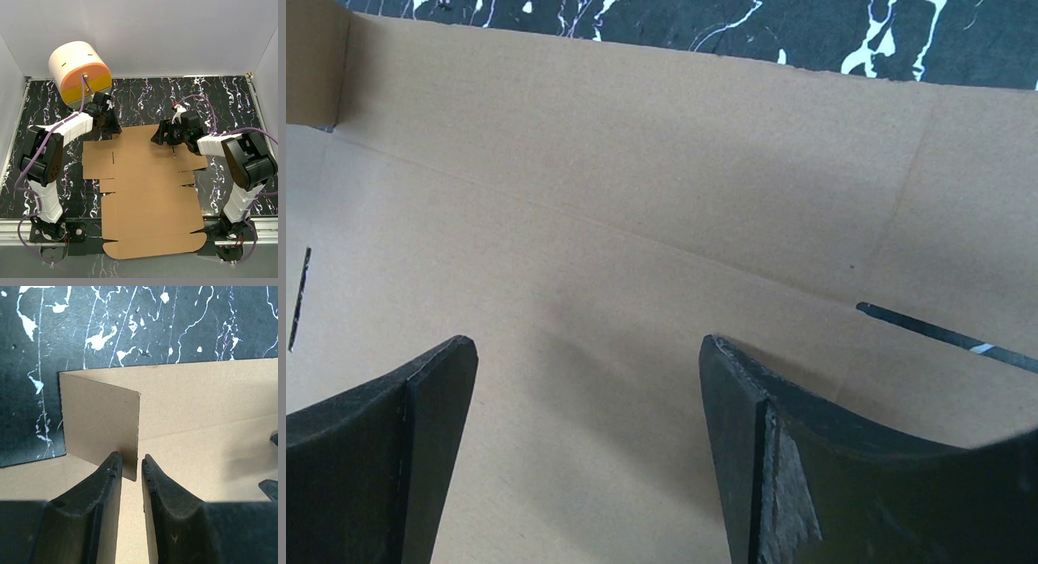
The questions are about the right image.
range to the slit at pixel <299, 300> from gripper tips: 8 in
